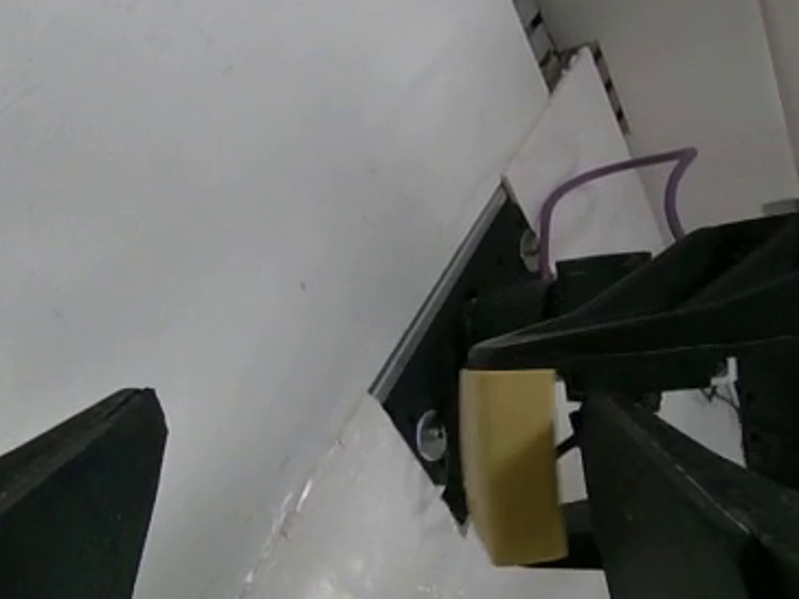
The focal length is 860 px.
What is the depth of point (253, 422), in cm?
40.3
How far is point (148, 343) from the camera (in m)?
0.359
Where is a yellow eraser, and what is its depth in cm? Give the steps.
Pixel: (508, 404)
Edge pixels: (504, 370), (519, 565)
Apparent size = √((519 - 504)² + (565 - 370)²) = 196 px
Physical size ≈ 3.2 cm
Distance from the camera = focal length × physical size / apparent size = 860 × 3.2 / 196 = 14.0 cm
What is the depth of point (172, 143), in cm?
37.4
